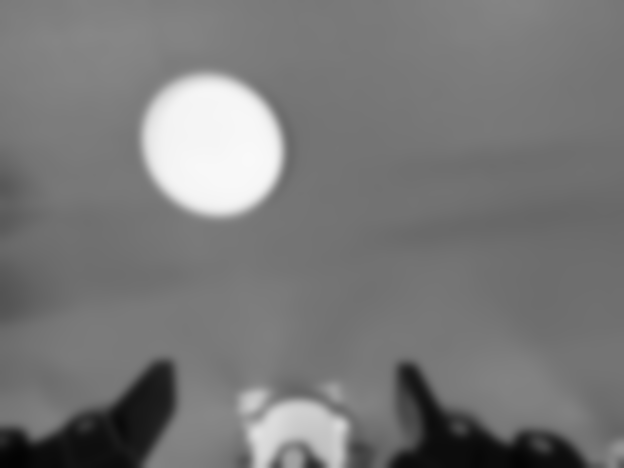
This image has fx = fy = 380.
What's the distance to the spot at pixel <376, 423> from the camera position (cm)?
71.8 centimetres
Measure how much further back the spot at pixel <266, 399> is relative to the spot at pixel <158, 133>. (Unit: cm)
19.4 centimetres
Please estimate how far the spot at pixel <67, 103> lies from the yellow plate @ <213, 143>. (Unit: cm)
19.2 centimetres
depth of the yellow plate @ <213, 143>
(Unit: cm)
50.5 centimetres
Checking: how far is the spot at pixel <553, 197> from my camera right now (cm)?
54.8 centimetres
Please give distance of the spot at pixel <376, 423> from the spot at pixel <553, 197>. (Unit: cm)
50.5 centimetres
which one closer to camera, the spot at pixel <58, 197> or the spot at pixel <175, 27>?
the spot at pixel <175, 27>
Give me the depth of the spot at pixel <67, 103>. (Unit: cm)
48.6 centimetres
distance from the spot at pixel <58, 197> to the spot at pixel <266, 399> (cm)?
47.6 centimetres
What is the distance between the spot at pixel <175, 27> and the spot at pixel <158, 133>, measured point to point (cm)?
13.0 centimetres
